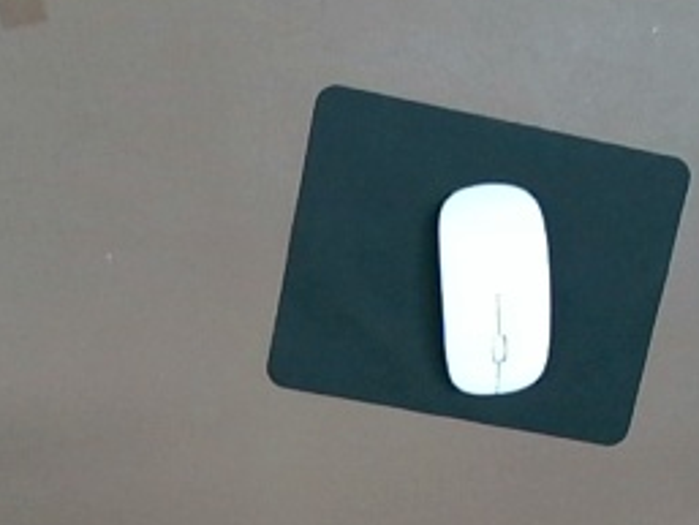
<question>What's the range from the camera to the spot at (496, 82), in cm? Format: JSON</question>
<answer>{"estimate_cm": 58.2}</answer>
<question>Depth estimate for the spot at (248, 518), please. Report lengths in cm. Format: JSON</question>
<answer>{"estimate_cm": 58.0}</answer>
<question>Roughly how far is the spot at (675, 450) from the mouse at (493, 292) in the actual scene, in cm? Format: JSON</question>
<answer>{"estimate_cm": 14.6}</answer>
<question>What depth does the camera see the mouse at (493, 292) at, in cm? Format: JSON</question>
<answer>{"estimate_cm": 57.1}</answer>
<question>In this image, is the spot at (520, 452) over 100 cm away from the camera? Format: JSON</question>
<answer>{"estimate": false}</answer>
